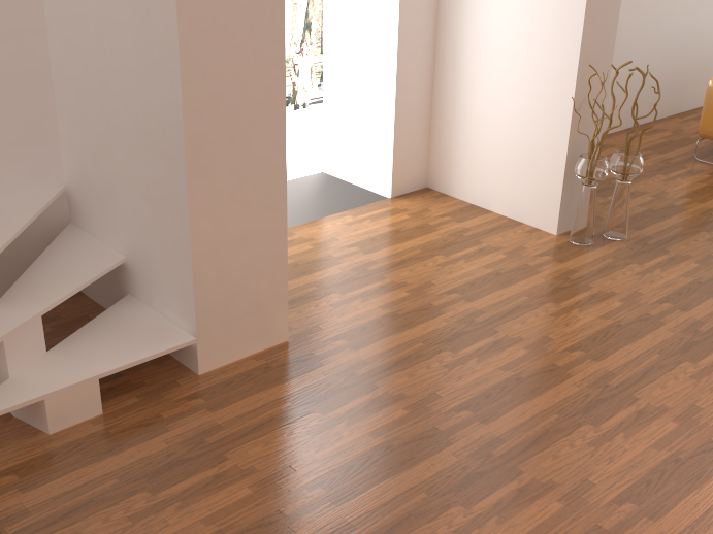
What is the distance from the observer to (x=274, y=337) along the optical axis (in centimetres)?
429

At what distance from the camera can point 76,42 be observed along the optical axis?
13.4ft

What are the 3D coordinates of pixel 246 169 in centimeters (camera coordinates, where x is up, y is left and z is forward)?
(41, 46, 386)

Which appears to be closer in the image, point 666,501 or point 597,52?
point 666,501

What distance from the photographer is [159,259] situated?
4.04 m

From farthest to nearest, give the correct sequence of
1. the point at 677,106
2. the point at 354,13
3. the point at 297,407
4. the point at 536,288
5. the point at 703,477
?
the point at 677,106 → the point at 354,13 → the point at 536,288 → the point at 297,407 → the point at 703,477

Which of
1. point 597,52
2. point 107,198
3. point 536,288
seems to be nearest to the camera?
point 107,198

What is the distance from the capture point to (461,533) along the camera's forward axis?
123 inches

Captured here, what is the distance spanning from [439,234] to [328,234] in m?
0.68

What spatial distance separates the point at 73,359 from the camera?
3798mm

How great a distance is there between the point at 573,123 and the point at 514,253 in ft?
2.75

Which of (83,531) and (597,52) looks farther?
(597,52)

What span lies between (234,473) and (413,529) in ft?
2.36

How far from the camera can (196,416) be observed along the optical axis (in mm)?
3757

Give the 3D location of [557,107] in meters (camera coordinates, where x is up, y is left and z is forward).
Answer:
(0.94, -1.19, 5.40)

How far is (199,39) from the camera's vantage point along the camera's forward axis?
351cm

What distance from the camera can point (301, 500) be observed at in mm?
3284

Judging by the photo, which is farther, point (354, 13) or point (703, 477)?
point (354, 13)

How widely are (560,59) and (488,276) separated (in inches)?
53.4

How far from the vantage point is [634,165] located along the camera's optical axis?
537cm

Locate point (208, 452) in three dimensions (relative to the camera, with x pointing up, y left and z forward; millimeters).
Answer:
(-716, 569, 3540)

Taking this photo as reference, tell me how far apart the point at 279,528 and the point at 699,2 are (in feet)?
22.2

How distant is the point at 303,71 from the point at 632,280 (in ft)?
13.2
